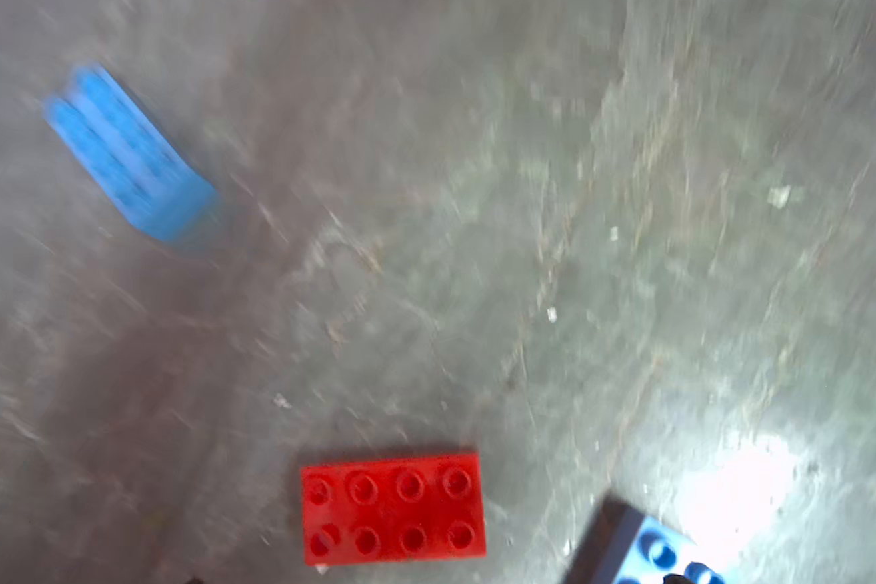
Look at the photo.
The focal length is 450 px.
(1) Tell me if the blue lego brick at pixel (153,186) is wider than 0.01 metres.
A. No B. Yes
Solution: B
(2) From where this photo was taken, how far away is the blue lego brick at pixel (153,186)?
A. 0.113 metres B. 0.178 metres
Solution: B
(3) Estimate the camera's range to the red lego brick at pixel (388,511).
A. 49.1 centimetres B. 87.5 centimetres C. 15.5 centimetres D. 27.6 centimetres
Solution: C
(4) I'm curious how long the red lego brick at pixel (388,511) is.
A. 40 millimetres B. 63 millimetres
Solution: B
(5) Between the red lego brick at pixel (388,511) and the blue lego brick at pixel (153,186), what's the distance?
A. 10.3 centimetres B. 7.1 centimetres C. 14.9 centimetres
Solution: C
